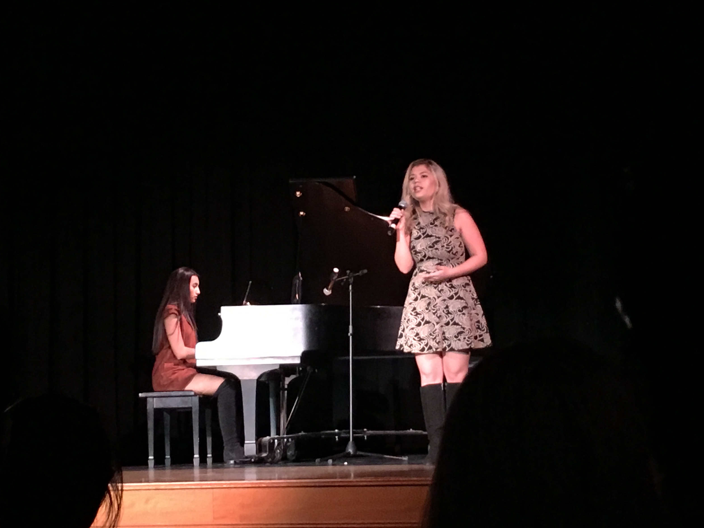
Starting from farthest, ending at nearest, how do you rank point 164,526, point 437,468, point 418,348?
point 418,348
point 164,526
point 437,468

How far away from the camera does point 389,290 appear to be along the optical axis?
5.84m

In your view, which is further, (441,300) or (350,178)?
(350,178)

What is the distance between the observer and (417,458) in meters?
5.43

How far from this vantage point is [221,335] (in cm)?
553

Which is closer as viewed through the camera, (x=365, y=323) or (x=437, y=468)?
(x=437, y=468)

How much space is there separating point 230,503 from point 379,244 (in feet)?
8.56

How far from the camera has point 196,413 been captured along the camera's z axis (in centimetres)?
581

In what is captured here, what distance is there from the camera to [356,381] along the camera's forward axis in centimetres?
660

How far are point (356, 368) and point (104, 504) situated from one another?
383 cm

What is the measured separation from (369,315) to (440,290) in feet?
3.55

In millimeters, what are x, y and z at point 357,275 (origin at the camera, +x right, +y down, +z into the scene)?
(28, 60, 5336)

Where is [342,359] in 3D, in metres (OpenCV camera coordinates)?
(-0.06, 0.64, 6.62)

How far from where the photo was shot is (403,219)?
187 inches

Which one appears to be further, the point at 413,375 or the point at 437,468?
the point at 413,375

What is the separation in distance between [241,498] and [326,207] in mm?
2469

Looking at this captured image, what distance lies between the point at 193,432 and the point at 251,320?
2.83ft

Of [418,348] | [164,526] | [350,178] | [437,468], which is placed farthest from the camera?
[350,178]

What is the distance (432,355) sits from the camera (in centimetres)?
456

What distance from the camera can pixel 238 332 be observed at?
5510mm

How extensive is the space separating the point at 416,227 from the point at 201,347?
1534 mm

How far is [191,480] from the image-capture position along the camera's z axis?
3322mm

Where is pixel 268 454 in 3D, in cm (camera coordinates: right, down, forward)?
(-47, 106, 560)
